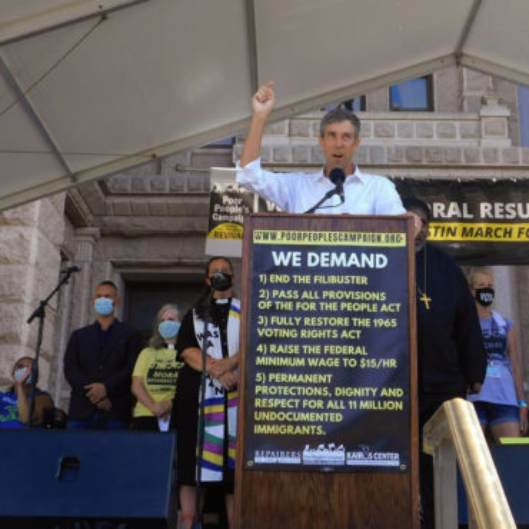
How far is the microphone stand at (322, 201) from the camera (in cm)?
409.4
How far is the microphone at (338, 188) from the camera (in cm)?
411.3
